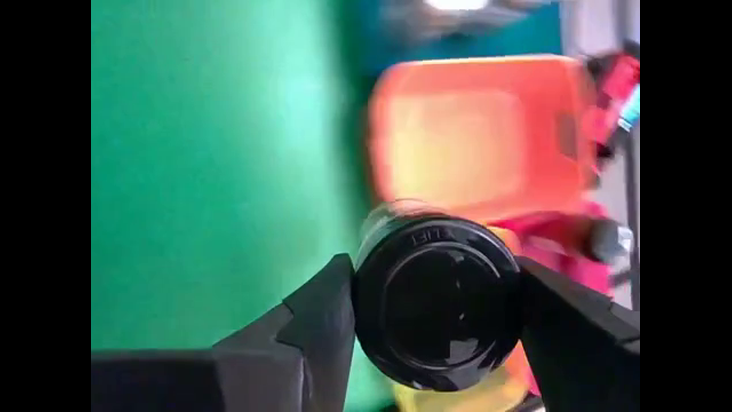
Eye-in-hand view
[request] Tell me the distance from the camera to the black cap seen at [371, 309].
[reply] 0.091m
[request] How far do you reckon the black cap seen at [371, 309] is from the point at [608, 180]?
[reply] 1.879m
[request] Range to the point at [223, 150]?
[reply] 0.310m
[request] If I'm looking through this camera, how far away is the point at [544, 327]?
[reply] 0.079m
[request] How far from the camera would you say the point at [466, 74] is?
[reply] 0.316m
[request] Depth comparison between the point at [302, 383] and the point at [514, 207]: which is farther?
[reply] the point at [514, 207]
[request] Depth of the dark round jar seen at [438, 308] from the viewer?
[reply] 0.089m
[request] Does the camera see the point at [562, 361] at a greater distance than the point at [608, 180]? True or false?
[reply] false
